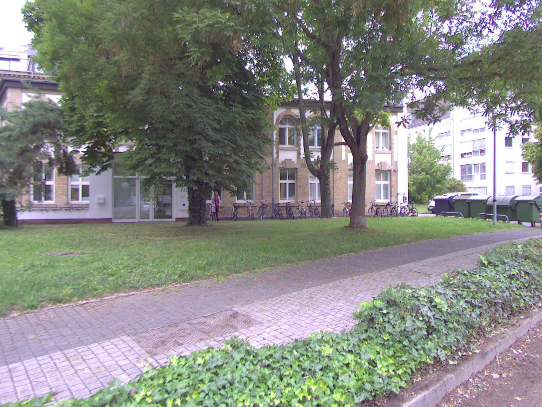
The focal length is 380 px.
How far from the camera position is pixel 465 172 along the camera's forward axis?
51.0 metres

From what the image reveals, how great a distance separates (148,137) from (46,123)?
822 cm

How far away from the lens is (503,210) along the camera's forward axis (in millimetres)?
18582

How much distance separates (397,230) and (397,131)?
15.2m

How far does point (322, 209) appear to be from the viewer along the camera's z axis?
19730mm

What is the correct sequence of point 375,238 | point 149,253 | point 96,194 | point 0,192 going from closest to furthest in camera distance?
point 149,253, point 375,238, point 0,192, point 96,194

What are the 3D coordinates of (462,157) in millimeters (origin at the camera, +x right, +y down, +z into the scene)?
(26903, -6183, 51660)

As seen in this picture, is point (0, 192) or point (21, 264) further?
point (0, 192)

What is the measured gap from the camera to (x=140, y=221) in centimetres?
2144

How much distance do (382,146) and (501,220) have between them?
10602 millimetres

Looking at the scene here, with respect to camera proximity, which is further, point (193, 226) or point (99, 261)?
point (193, 226)

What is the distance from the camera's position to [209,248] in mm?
9220

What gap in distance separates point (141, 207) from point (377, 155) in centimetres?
1625

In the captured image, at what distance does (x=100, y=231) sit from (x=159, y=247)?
21.5 feet

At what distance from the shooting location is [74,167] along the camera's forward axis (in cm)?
1876

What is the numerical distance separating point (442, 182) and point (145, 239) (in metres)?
37.4

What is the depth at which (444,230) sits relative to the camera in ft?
43.0

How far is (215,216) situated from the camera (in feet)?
68.8

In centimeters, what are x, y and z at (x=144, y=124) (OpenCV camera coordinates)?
(-352, -212, 1066)

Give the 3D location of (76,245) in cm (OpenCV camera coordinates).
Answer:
(-549, 114, 1092)

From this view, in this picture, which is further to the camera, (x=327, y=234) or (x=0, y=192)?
(x=0, y=192)

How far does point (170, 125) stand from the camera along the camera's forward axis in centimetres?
1070

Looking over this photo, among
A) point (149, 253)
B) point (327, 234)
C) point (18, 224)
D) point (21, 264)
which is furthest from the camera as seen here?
point (18, 224)
